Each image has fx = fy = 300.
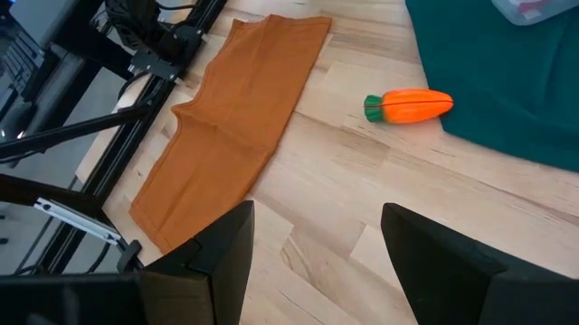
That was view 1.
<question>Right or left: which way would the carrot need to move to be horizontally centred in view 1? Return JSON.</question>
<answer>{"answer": "left"}</answer>
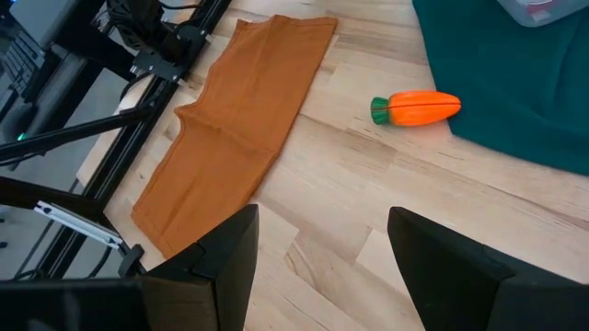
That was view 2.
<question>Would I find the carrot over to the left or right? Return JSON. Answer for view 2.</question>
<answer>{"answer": "right"}</answer>
